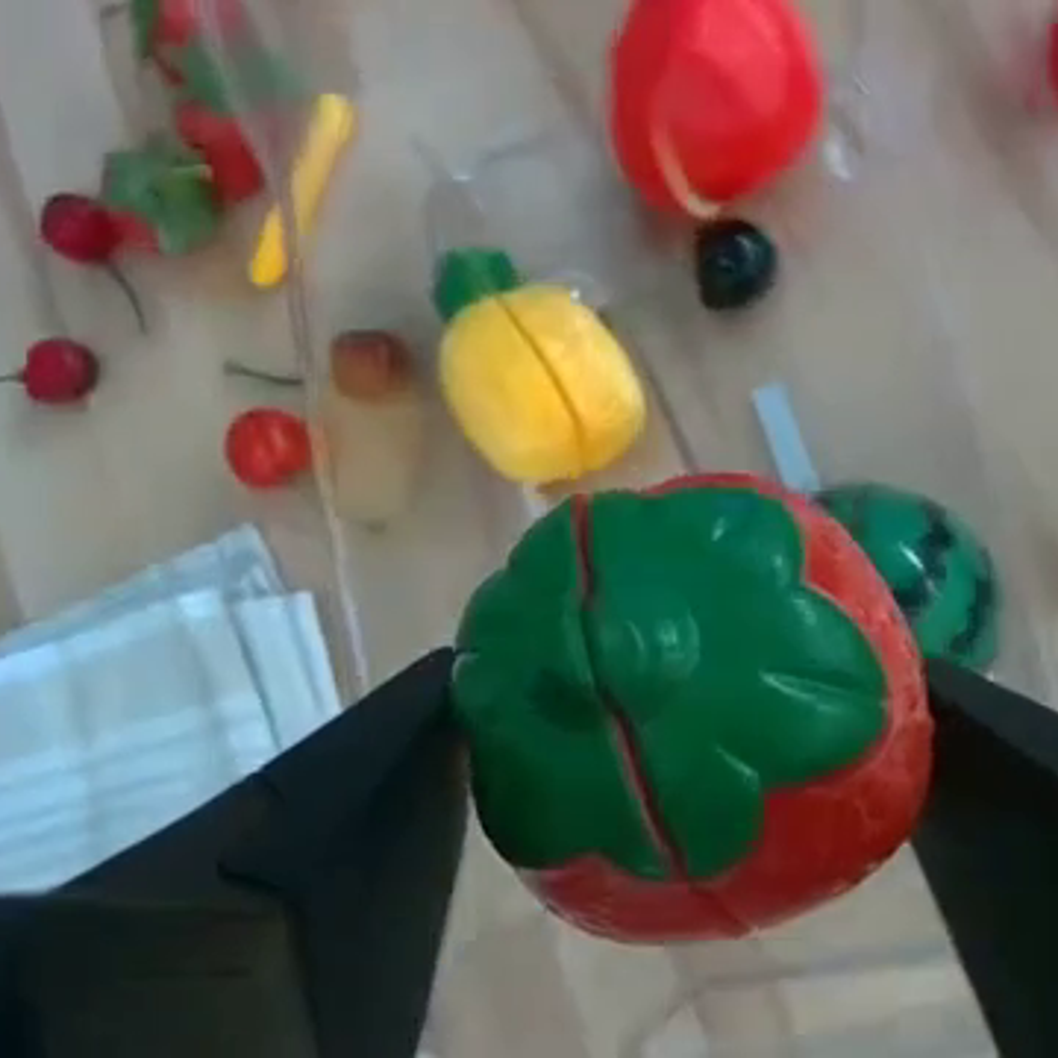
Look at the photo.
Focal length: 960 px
- If arms enter from the left and right edges of the photo and the nearer arm always does the grasp, should the right arm take the striped dark green ball at (936, 577)?
- yes
- Which edge of the image, left or right, should be trimmed inward to remove the red fruit at (712, 95) while keeping the striped dark green ball at (936, 577)?
- left
- If you flipped this picture across its horizontal axis, on which side of the yellow fruit at (539, 383) would the red fruit at (712, 95) be: left or right?
- right
